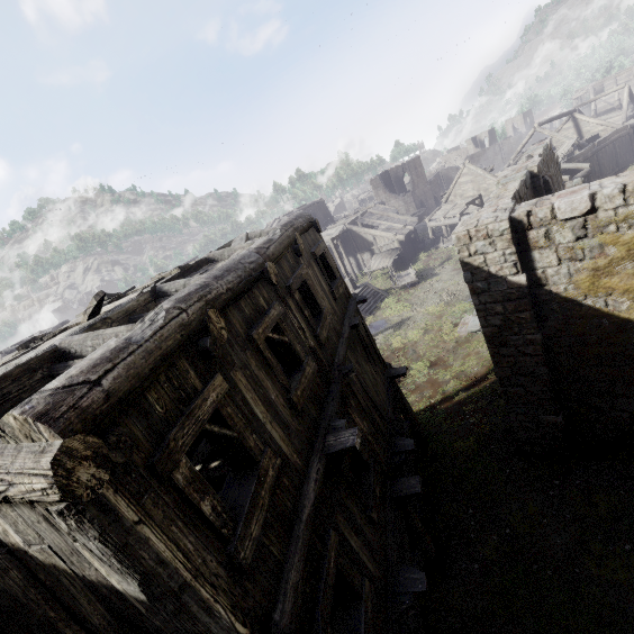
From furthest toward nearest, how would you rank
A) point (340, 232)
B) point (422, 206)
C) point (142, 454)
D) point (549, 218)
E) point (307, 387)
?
point (422, 206), point (340, 232), point (549, 218), point (307, 387), point (142, 454)

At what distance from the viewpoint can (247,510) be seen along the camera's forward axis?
3.60 meters

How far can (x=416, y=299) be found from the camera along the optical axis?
26979 millimetres

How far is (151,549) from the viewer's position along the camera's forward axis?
2.65 metres

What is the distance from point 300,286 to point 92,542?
19.7 ft

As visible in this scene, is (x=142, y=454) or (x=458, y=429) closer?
(x=142, y=454)

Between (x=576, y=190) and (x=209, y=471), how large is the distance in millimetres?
9050

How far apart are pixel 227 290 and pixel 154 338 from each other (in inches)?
63.7

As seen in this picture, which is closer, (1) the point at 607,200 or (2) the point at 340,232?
(1) the point at 607,200

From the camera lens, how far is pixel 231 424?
3.97 metres

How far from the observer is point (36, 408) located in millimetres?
2474

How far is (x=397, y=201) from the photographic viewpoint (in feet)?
179

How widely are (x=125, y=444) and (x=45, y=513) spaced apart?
2.03 feet

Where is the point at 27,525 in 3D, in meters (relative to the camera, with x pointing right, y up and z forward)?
(-2.10, -1.52, 2.64)

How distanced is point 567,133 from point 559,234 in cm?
3918

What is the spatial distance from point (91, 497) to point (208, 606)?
1327 millimetres

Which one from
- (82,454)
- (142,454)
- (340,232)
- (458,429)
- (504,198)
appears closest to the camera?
(82,454)

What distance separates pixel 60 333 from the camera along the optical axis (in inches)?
278

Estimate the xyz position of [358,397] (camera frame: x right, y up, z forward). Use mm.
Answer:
(937, -1807, 7952)

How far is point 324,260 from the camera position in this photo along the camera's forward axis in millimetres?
10046

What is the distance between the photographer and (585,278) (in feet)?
25.3

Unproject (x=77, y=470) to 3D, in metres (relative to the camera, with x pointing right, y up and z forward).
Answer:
(-1.60, -1.03, 2.43)

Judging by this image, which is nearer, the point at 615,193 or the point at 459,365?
the point at 615,193
